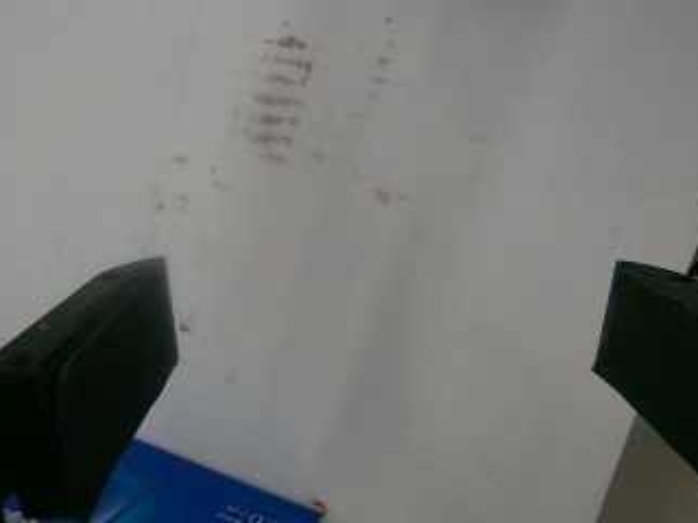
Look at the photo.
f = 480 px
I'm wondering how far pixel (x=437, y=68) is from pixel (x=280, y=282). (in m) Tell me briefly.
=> Roughly 0.148 m in a straight line.
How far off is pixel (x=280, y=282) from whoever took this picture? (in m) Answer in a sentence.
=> It's 0.278 m away.
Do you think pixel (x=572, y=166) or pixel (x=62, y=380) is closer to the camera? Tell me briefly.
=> Pixel (x=62, y=380).
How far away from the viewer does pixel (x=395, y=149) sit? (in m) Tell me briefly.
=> 0.265 m or so.
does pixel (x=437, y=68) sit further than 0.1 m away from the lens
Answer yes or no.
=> Yes
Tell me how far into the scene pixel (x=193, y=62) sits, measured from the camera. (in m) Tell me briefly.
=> Estimated at 0.280 m.
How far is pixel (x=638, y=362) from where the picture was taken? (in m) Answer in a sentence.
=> It's roughly 0.082 m from the lens.
